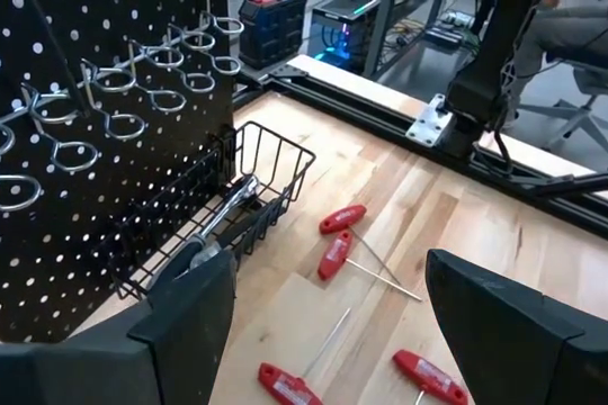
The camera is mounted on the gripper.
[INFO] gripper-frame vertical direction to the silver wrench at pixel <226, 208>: down
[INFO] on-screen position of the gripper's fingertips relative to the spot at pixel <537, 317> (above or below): above
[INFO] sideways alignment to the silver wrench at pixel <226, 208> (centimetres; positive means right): -10.6
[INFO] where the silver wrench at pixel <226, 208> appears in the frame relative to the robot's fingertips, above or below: above
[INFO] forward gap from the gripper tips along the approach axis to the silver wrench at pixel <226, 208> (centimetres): 32.7
